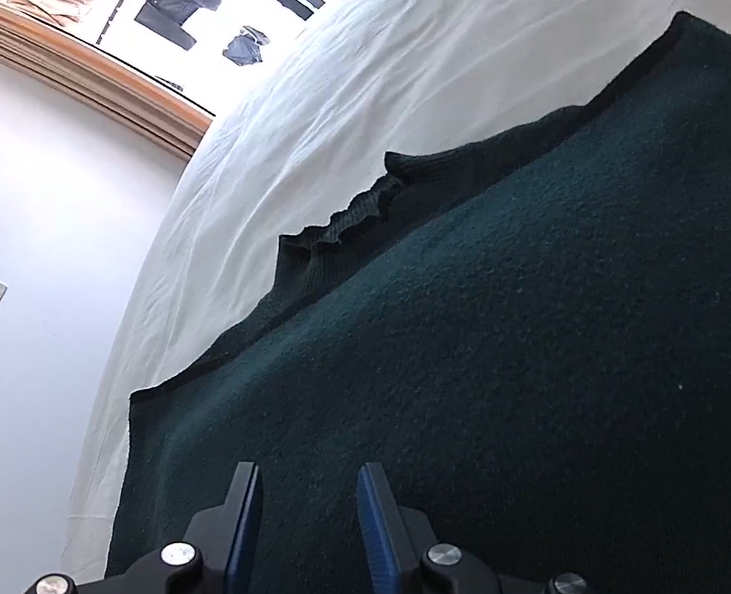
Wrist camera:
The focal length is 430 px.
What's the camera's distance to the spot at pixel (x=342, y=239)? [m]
About 0.255 m from the camera.

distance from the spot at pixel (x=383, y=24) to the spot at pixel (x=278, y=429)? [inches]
That's roughly 21.8 in.

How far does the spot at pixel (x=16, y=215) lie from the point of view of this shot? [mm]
Maybe 1237 mm.

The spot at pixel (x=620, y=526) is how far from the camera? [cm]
The depth is 8.2 cm.

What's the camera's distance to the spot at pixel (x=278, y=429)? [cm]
The depth is 18.8 cm.

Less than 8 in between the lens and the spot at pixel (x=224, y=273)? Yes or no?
no

